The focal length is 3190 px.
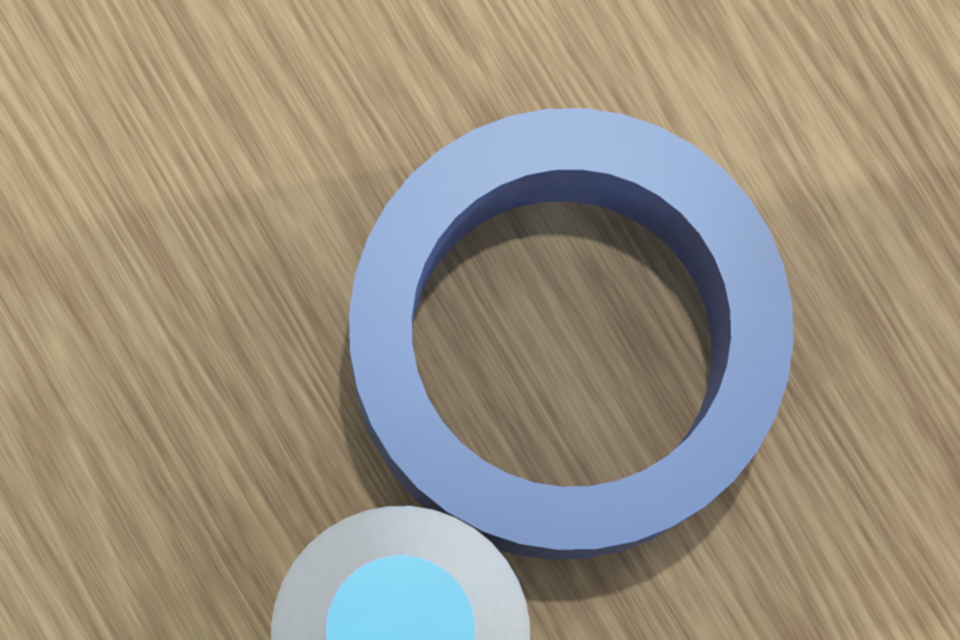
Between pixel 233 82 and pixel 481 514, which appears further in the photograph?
pixel 233 82

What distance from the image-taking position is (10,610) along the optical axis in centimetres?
79.3

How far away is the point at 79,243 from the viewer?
804 mm

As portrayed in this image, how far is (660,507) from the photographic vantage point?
29.60 inches

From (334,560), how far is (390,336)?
92 millimetres

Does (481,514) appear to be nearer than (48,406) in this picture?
Yes

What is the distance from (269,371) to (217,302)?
2.2cm

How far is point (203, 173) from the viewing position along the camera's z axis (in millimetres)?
807

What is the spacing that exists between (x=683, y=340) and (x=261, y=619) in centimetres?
12.7

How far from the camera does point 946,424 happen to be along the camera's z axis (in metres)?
0.804

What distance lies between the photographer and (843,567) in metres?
0.799

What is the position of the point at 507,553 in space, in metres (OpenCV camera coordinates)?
(0.007, 0.058, 0.798)

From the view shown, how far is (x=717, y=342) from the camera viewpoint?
0.789 m

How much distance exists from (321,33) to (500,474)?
0.133m

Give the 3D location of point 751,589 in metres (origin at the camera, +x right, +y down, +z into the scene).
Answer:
(0.068, 0.067, 0.798)

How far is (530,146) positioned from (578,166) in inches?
0.49

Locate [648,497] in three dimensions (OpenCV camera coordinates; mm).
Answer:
(40, 42, 752)

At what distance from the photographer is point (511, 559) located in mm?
797

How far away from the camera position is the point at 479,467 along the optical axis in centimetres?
75.2
